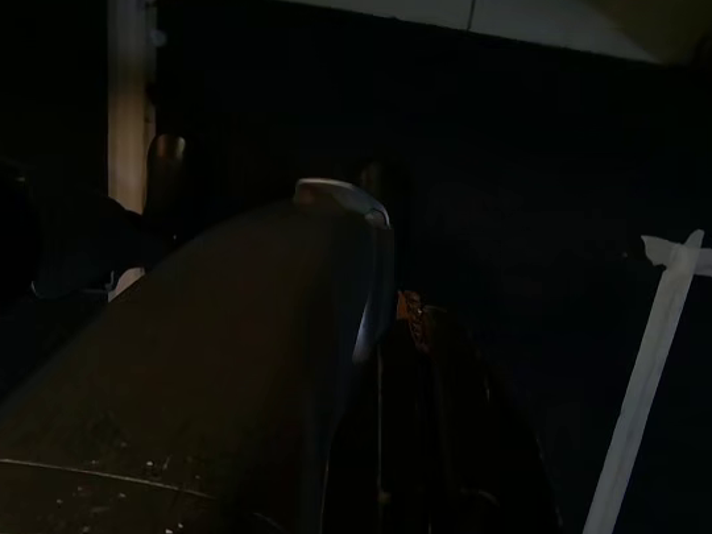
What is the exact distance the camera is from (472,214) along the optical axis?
0.62m

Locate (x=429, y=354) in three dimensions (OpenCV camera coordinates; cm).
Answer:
(1.2, 1.4, 8.4)

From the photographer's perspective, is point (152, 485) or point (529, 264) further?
point (529, 264)

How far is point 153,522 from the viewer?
0.08 meters

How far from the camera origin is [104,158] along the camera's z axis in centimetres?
65.6

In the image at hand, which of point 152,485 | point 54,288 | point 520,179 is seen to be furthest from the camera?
point 520,179

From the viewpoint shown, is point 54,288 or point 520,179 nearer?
point 54,288

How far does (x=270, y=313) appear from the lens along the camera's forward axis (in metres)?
0.12

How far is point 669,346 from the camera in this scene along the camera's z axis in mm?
626

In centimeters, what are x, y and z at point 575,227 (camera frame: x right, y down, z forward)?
(25.5, -4.6, 60.8)

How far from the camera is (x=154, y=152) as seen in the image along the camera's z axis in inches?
25.07

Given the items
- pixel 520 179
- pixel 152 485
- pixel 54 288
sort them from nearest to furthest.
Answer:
pixel 152 485, pixel 54 288, pixel 520 179

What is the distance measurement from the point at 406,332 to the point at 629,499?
73.9 cm

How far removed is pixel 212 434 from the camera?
95 mm

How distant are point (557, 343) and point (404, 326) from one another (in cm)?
60.6

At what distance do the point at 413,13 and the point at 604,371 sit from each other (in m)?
0.48

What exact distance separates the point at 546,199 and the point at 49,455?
0.59 meters

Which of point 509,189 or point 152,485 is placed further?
point 509,189

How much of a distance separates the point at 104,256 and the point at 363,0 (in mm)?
388

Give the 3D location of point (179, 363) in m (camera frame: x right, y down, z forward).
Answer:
(-0.035, 0.019, 0.107)

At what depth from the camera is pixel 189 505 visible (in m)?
0.08

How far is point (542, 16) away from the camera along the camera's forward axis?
56.7 centimetres

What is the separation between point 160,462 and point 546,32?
61.2 centimetres
